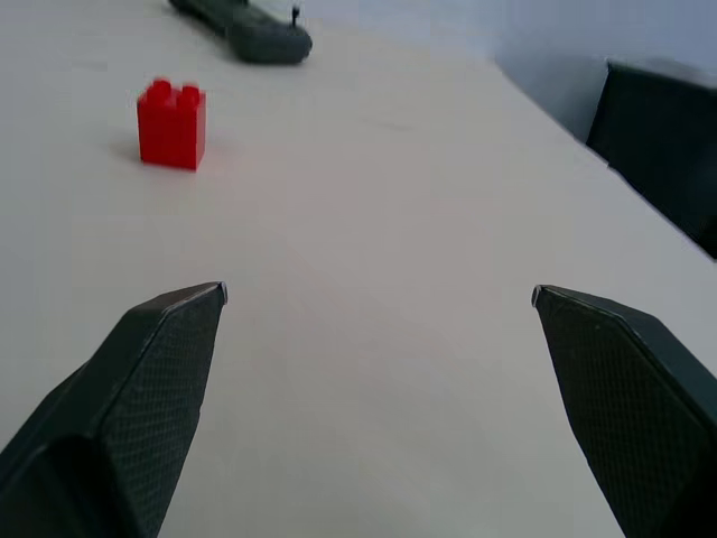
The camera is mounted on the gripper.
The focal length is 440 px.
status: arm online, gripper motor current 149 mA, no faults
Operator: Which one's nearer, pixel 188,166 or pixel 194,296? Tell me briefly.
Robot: That would be pixel 194,296.
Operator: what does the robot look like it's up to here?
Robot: It seems to be getting ready to pick up a small red block with its open gripper.
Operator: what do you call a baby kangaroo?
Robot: a joey
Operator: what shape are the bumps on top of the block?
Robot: short round studs
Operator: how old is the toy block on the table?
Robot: Can't tell its age from a photo.
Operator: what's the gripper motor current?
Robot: 149 mA
